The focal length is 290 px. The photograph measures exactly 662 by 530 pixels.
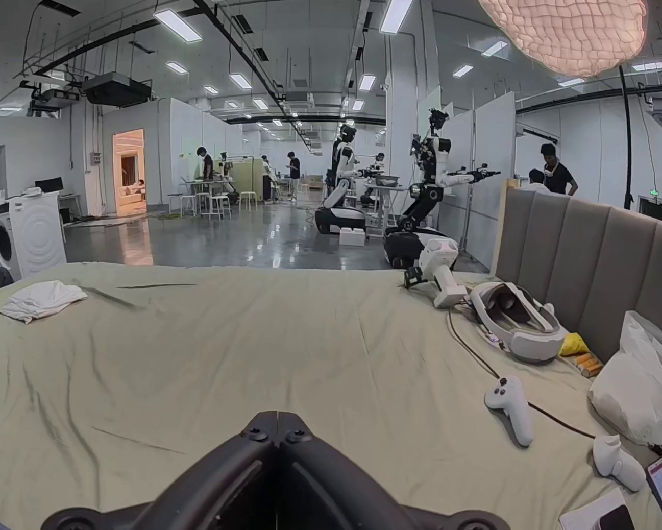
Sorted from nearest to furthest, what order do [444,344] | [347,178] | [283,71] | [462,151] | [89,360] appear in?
[89,360] → [444,344] → [462,151] → [347,178] → [283,71]

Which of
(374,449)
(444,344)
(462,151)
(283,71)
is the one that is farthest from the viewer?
(283,71)

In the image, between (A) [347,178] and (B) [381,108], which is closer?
(A) [347,178]

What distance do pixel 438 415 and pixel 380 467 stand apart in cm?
13.3

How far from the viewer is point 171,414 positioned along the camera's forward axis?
1.054 ft

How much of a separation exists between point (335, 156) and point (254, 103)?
4131mm

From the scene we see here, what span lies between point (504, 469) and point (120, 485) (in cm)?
47.1

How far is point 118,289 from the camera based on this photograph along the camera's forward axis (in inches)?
27.57

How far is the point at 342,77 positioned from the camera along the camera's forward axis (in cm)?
643.2

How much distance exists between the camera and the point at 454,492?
0.823ft

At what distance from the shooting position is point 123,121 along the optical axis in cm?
530.7

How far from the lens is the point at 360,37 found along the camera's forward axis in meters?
5.086

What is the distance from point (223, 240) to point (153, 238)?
3.718ft

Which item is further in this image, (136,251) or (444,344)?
(136,251)

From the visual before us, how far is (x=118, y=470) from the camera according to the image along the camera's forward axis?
0.701 ft

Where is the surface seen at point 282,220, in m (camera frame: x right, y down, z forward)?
(-0.800, -0.748, 4.791)

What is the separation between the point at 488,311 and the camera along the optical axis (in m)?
0.703

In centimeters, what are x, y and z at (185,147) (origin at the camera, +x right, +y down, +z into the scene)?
(-340.4, -292.3, 605.4)

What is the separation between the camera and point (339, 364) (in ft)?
1.604

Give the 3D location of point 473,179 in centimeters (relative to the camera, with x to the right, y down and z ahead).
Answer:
(125.1, -74.3, 229.8)

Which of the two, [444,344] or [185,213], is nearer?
[444,344]

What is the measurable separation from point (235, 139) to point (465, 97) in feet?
18.200

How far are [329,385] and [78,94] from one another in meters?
8.159
